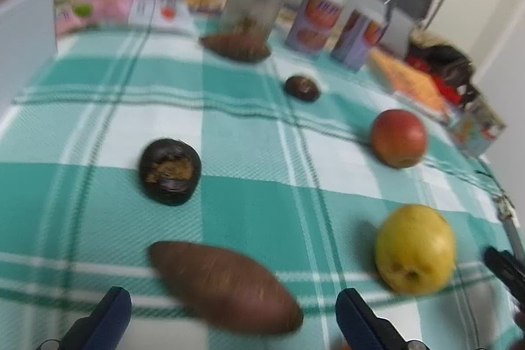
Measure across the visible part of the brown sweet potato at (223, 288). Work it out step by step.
True span: about 3.8 cm
Edges: (212, 326), (235, 251)
Apparent span = sqrt((235 - 212)^2 + (326 - 251)^2) = 78 px
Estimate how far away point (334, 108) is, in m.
0.298
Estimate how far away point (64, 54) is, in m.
0.243
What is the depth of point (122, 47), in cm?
27.1
